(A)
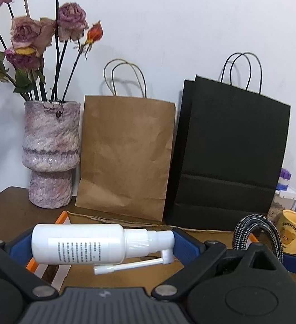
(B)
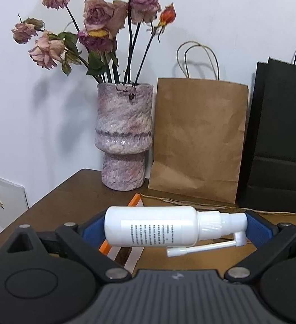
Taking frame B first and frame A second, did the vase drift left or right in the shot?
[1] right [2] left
2
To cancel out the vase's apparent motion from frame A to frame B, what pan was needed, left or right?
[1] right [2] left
1
